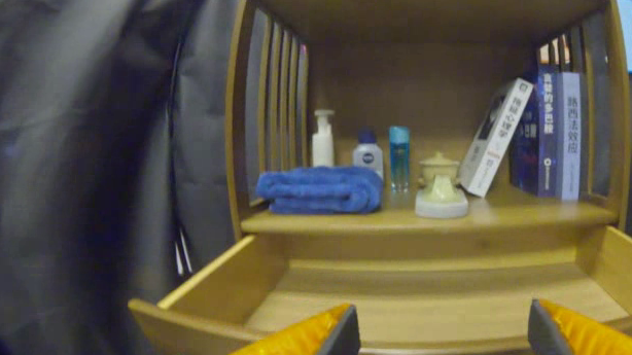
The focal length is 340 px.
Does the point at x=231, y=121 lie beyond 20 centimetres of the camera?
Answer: Yes.
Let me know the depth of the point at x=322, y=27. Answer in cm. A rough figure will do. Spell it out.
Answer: Sixty-two centimetres.
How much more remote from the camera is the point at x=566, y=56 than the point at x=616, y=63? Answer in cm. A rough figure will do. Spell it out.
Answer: Seventeen centimetres.
